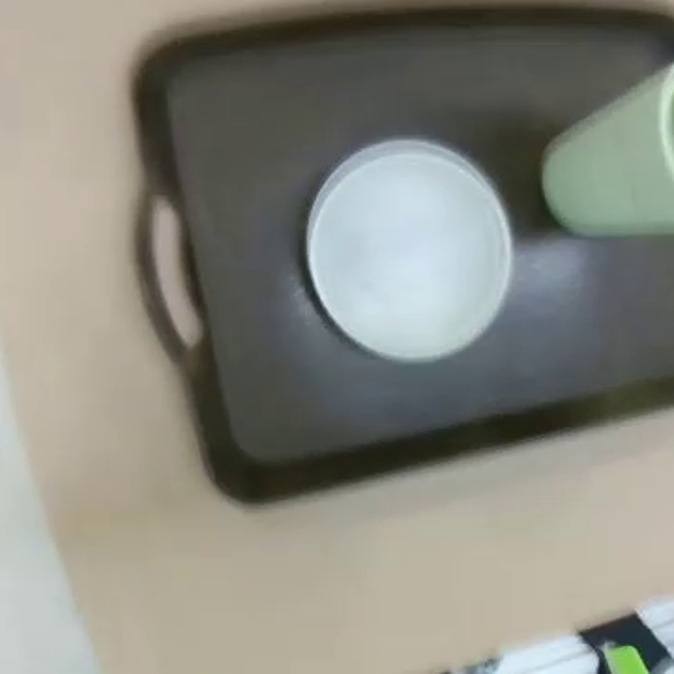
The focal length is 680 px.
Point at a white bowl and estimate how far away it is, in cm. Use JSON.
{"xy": [407, 236], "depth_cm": 41.2}
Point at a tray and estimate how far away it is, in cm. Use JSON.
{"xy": [615, 326], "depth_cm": 48.1}
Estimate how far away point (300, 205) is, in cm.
40.2
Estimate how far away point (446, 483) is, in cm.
47.1
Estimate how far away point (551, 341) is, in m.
0.468
